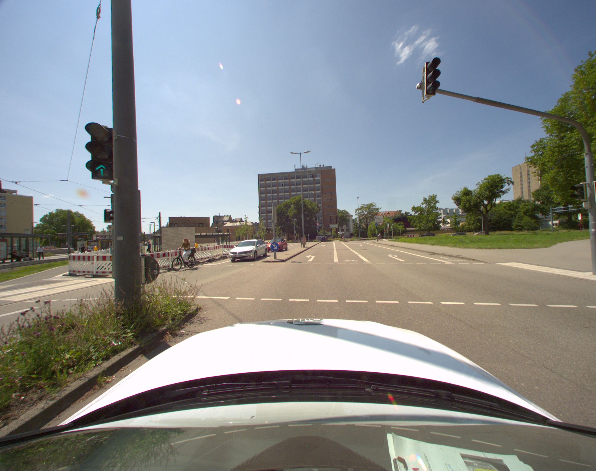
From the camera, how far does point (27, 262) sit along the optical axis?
74.0 ft

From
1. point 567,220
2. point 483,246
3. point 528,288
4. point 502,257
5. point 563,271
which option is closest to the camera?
point 528,288

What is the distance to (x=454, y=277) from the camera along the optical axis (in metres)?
7.98

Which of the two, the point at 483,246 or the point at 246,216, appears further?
the point at 246,216

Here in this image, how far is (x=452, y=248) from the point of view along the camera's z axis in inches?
770

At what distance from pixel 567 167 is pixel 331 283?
31.6 m

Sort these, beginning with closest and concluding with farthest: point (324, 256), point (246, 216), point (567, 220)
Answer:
point (324, 256)
point (246, 216)
point (567, 220)

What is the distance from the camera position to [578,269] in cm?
869

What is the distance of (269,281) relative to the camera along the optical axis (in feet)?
25.5

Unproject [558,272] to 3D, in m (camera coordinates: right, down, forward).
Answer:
(9.45, 1.41, 8.22)

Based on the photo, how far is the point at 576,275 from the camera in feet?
25.4

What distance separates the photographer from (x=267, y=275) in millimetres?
9034

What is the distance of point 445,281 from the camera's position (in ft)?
23.7

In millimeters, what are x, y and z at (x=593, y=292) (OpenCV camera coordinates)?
(7304, 1443, 5587)

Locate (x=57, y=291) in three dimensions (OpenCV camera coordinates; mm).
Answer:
(-8621, 1998, 7870)

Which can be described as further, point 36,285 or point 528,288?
point 36,285

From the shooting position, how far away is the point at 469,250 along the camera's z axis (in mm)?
17427

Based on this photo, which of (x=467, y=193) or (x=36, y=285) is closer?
(x=36, y=285)

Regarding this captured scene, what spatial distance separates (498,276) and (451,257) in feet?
23.9

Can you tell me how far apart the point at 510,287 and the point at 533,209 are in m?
105

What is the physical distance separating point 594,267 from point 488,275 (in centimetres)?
461

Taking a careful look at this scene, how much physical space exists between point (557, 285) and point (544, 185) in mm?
28042

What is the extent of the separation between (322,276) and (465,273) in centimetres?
552
